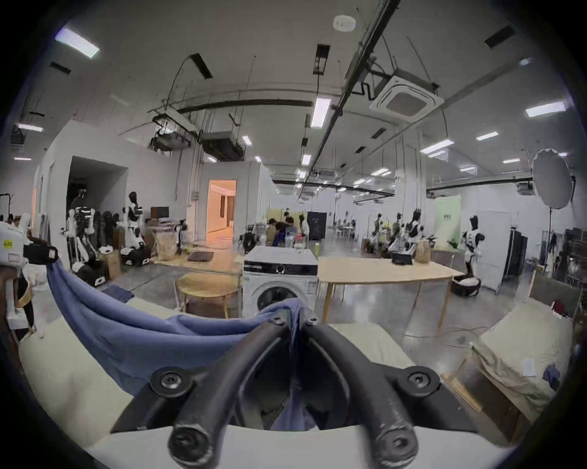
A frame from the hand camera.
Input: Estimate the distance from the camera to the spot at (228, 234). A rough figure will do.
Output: roughly 664 centimetres
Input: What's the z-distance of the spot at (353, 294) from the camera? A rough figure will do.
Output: roughly 274 centimetres
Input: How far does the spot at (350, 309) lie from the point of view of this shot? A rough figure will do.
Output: roughly 224 centimetres
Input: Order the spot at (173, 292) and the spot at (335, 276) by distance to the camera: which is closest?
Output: the spot at (335, 276)
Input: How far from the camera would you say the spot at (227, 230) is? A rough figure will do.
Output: roughly 660 centimetres
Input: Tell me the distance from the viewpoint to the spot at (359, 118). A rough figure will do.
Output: roughly 530 centimetres
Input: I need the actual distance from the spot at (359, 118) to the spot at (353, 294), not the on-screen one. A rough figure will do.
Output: roughly 613 centimetres
